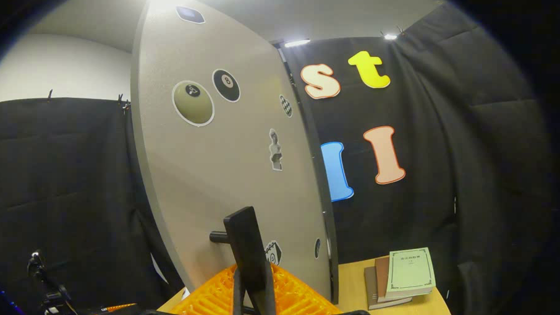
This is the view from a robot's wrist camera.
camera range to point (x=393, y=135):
42 cm
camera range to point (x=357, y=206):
42 cm
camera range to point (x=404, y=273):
23 cm
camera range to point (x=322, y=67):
45 cm
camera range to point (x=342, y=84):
44 cm
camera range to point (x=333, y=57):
45 cm
